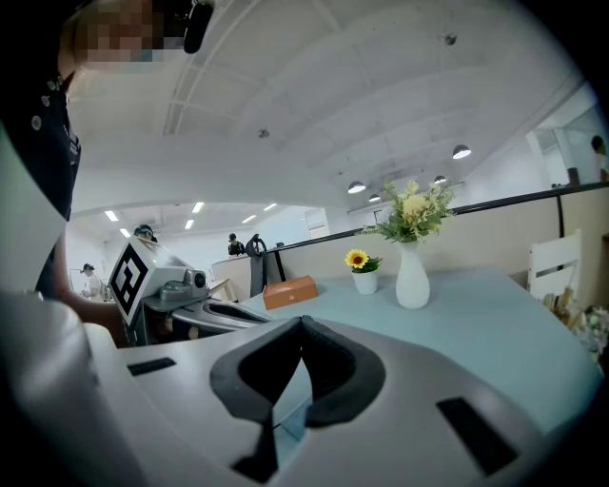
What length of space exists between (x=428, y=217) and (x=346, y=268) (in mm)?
575

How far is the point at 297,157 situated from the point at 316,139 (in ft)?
2.534

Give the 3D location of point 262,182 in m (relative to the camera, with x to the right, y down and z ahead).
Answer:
(-0.967, -1.507, 3.109)

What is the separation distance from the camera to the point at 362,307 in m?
0.451

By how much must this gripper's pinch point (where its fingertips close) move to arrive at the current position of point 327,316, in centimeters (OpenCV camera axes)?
(8.8, 18.2, 35.1)

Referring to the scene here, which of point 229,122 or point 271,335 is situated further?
point 229,122

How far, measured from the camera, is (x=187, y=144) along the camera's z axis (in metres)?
1.844

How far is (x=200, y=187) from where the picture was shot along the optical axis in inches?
84.56

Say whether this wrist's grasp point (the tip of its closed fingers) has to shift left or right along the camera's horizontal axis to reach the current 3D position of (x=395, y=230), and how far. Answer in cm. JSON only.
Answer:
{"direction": "right", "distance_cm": 25.5}

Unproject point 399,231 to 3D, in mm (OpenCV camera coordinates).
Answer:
(253, -41, 340)

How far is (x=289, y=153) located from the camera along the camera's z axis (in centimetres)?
349.5

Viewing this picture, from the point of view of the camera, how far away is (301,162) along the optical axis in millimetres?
3844

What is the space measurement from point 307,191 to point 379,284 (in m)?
4.069

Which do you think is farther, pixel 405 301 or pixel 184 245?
pixel 184 245

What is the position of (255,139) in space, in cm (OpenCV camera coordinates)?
(-108.5, -242.1, 270.5)

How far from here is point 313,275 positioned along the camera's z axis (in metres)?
0.953

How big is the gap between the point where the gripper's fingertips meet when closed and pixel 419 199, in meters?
0.365

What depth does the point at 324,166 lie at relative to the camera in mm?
4193

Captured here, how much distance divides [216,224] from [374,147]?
5919mm

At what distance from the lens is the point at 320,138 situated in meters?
3.133

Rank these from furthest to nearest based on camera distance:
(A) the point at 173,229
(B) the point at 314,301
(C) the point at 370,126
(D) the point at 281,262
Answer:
(A) the point at 173,229 > (C) the point at 370,126 > (D) the point at 281,262 > (B) the point at 314,301

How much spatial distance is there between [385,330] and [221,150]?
3.474m

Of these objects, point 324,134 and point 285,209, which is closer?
point 324,134

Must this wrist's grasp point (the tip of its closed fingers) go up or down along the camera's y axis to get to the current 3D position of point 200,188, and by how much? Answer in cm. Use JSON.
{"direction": "up", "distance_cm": 109.4}

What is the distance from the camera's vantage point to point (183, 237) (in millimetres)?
4365

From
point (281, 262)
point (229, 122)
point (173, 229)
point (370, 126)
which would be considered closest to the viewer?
point (281, 262)

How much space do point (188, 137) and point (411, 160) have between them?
6443mm
